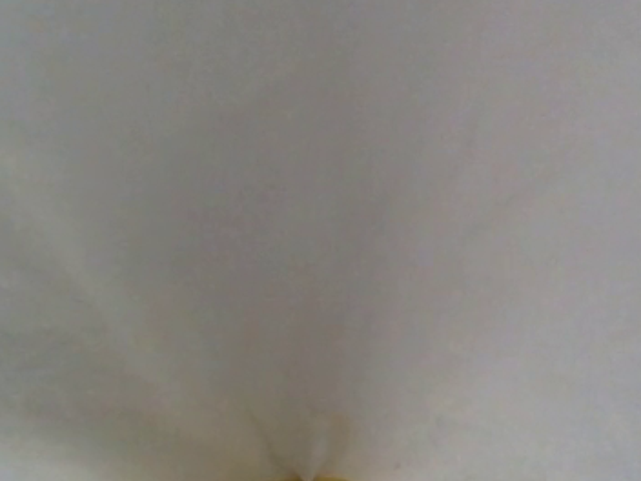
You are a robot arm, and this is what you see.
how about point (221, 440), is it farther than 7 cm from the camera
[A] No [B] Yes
B
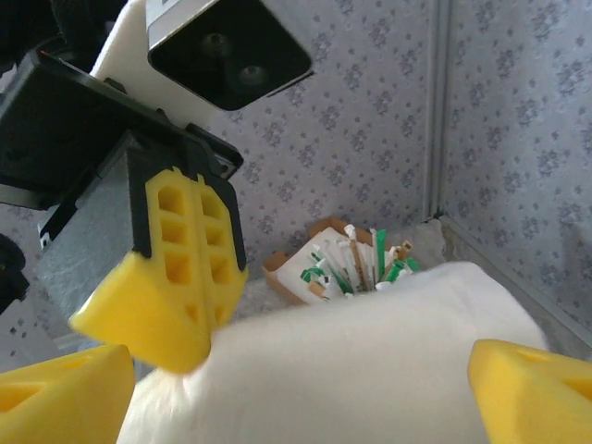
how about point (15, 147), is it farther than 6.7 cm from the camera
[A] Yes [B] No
A
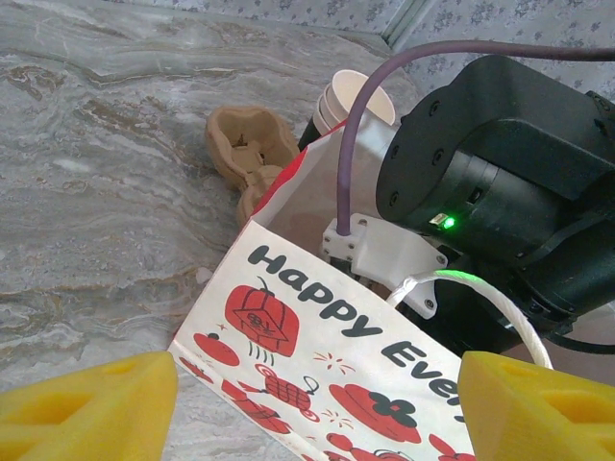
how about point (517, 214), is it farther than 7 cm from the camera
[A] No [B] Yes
B
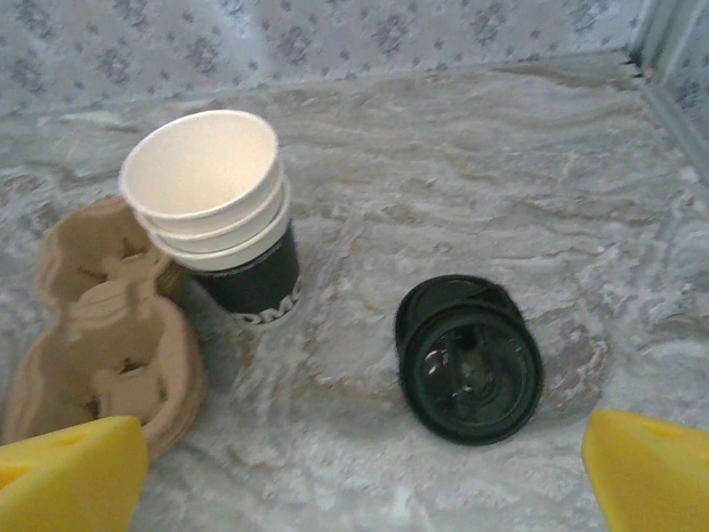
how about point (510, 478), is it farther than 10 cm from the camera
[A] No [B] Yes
B
